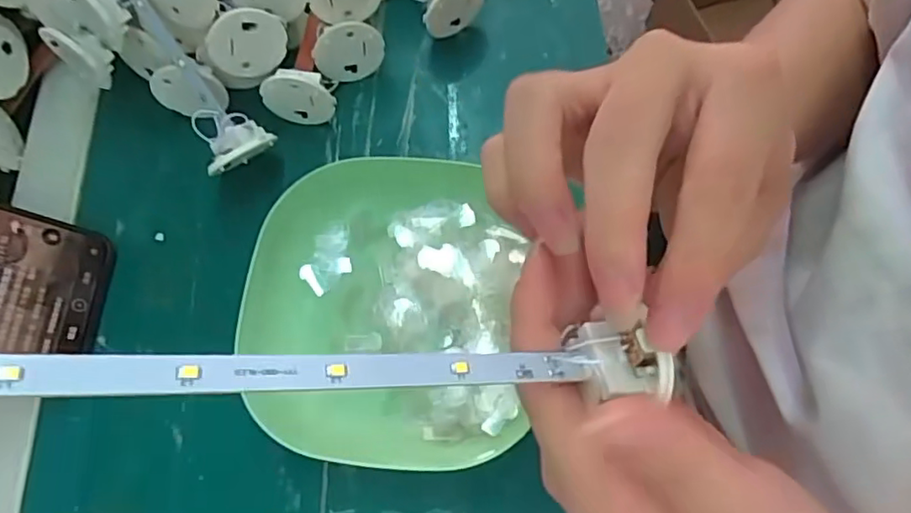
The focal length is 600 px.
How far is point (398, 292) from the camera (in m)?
0.271
